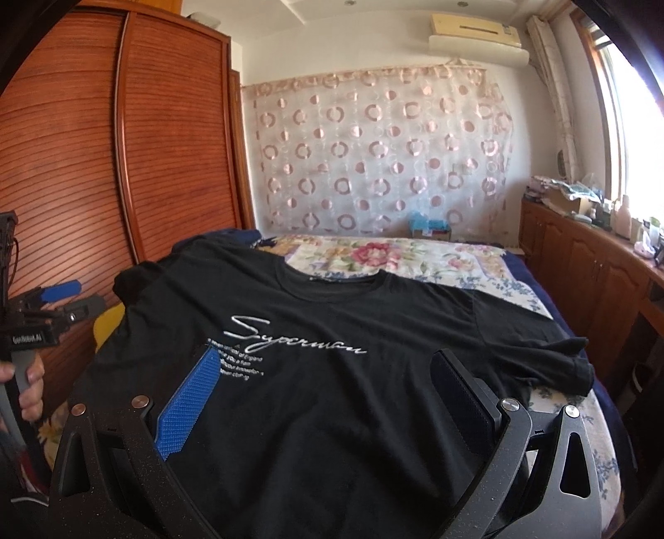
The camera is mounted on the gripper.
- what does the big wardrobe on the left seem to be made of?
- it looks like it's made of reddish-brown wood.
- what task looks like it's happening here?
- folding or laying out a t-shirt
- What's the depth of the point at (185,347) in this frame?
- Approximately 0.30m
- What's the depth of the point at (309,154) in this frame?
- Approximately 2.03m
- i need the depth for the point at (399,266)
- Approximately 1.14m
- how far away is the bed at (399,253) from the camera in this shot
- Approximately 1.27m
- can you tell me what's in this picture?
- a black t-shirt with white writing is spread out on a bed with a floral cover, in a bedroom with a wooden wardrobe, a curtain with a circle pattern and a window on the right, with gripper jaws in the foreground.
